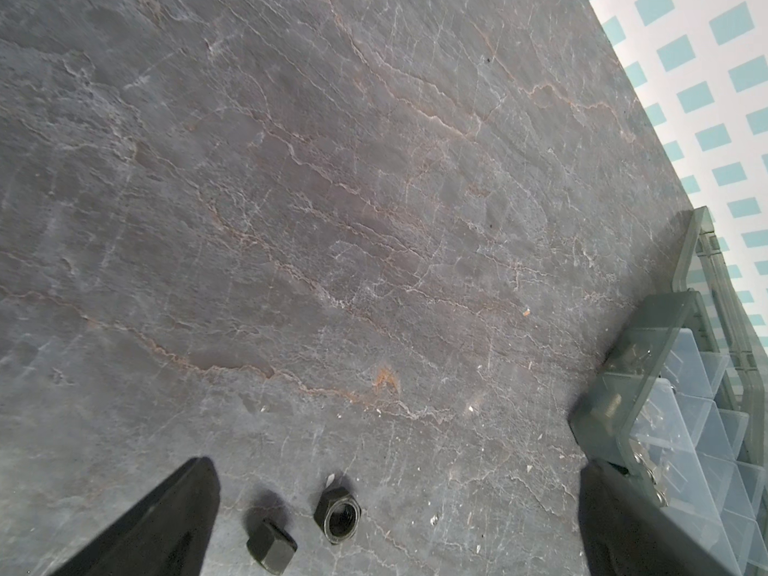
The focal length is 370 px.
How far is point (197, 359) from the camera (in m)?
0.171
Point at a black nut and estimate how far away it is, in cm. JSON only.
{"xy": [337, 514], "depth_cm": 19.5}
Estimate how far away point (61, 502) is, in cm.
14.2
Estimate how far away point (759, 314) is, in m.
0.634
